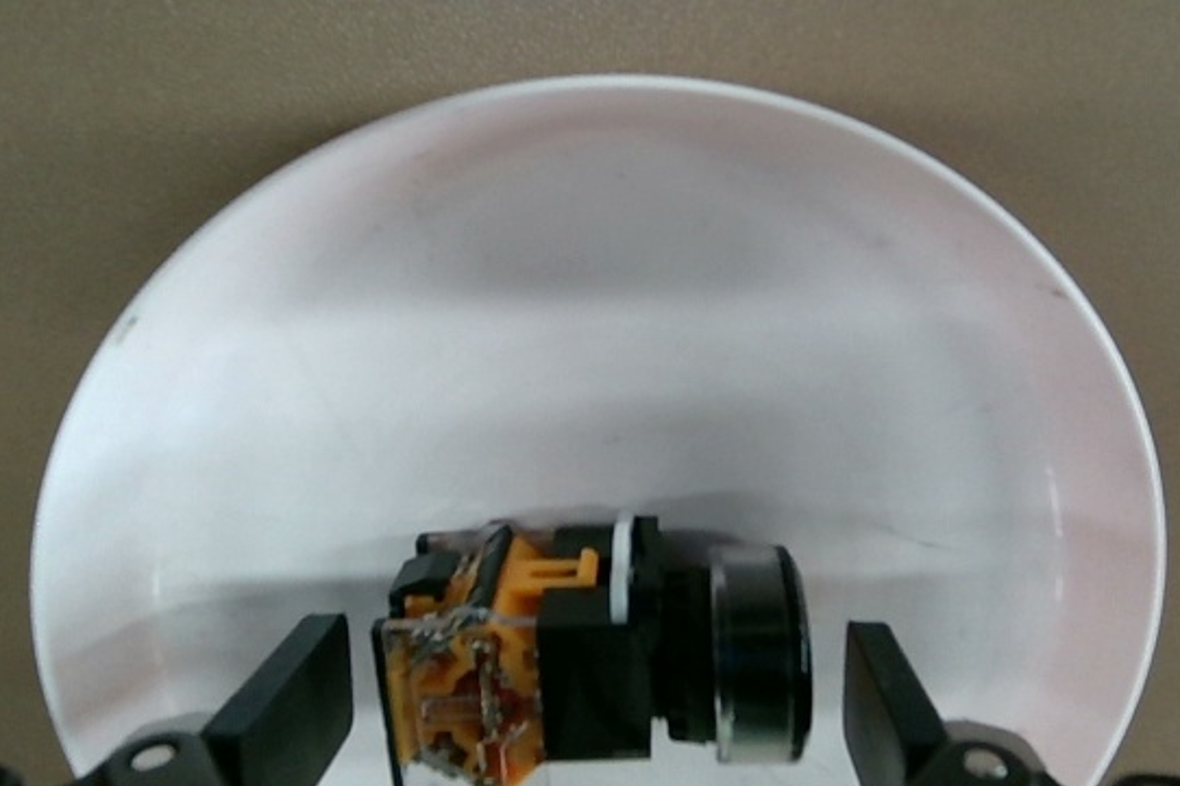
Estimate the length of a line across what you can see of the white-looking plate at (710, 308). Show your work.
Real span ≈ 17.2 cm
Edge pixels: (51, 464), (1154, 464)
Apparent span = 1154 − 51 = 1103 px
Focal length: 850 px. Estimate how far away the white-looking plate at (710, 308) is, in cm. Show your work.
Depth = focal length × real span / apparent span = 850 × 17.2 / 1103 = 13.3 cm
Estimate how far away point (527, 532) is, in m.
0.15
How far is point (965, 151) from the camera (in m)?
0.14
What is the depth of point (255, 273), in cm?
12.7
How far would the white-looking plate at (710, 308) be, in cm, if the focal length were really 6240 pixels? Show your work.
Depth = focal length × real span / apparent span = 6240 × 17.2 / 1103 = 97.3 cm
